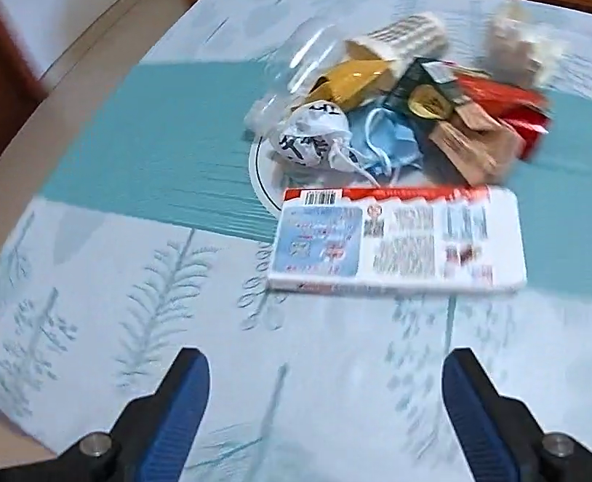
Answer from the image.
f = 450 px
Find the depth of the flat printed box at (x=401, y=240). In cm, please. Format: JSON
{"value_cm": 30.2}
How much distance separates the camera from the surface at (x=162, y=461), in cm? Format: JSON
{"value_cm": 8.3}
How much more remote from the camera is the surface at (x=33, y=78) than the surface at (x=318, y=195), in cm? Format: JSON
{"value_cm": 150.5}
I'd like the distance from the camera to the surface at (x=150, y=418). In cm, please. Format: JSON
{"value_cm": 8.9}
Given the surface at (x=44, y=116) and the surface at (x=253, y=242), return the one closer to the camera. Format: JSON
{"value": "surface at (x=253, y=242)"}
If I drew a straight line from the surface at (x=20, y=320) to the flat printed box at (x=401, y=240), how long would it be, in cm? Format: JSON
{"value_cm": 34.2}
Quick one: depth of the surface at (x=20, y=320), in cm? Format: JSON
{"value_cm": 35.0}
